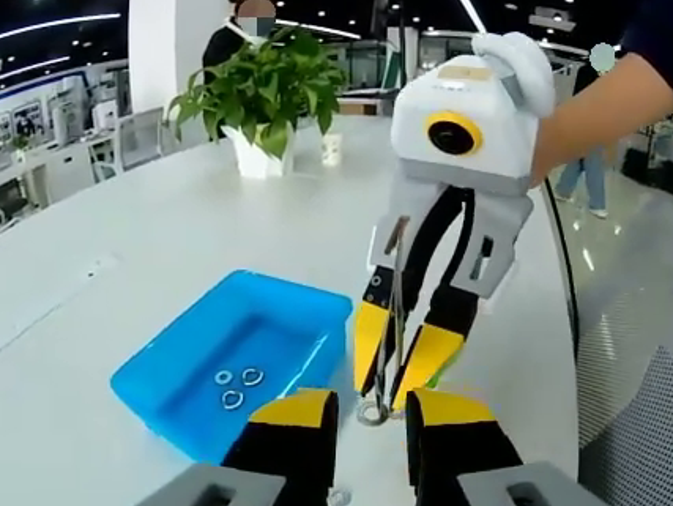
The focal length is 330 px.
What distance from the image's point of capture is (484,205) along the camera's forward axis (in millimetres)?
167

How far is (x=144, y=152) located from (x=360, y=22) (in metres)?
4.08

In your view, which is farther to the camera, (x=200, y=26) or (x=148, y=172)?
(x=200, y=26)

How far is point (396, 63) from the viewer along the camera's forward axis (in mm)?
1722

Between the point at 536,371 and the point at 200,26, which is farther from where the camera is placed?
the point at 200,26

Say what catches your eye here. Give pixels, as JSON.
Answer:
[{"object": "potted plant", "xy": [265, 98]}]

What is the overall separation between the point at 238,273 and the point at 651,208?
1.410 feet

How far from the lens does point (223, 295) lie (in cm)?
28.7

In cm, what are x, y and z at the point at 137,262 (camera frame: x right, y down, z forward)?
(-28.9, 1.6, 42.2)

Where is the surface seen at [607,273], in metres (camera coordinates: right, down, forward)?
(0.292, 0.026, 0.273)

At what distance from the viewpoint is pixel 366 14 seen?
4.25m

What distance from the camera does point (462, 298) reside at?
152 mm

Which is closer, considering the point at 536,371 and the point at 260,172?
the point at 536,371

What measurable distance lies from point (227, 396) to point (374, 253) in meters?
0.17

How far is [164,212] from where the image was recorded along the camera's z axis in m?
0.58

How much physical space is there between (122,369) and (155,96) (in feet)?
11.40

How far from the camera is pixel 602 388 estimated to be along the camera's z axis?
0.662ft

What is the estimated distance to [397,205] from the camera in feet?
0.62
